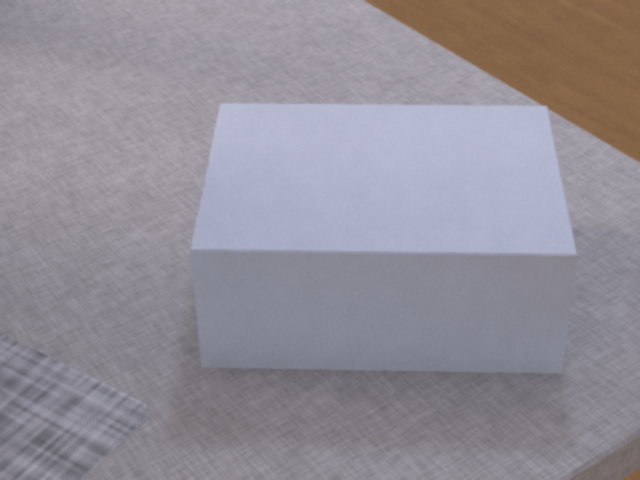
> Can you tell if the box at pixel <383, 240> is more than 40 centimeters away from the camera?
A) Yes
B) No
A)
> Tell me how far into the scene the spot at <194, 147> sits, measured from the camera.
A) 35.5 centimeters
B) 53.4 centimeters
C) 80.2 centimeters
C)
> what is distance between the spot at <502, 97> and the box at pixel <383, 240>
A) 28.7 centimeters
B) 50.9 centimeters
A)
